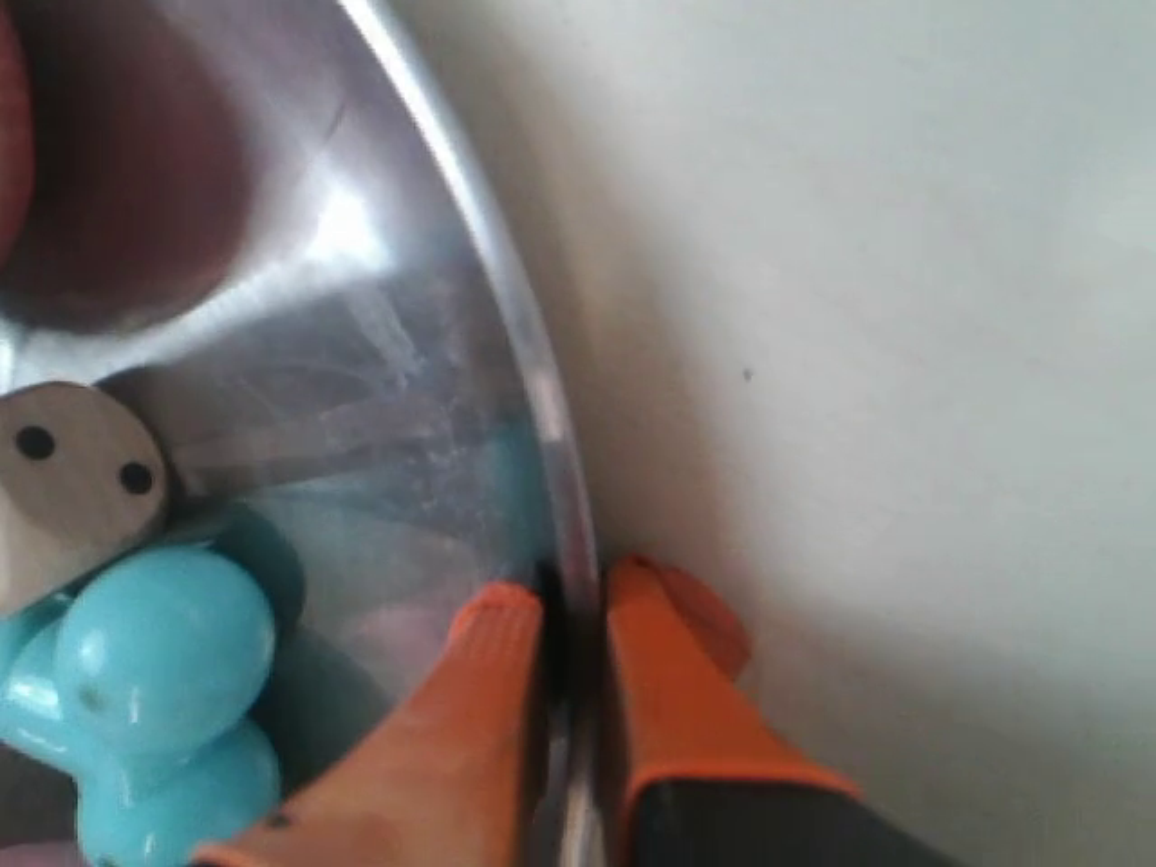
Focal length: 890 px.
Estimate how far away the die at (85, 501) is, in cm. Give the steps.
Physical size ~ 2.7 cm
Endpoints: (85, 387), (85, 573)
Size in pixels = 573 - 387 = 186 px
Depth = focal length * physical size / size in pixels = 890 * 2.7 / 186 = 12.9 cm
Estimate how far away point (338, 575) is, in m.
0.131
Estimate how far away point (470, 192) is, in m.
0.102
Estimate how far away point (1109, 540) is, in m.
0.092
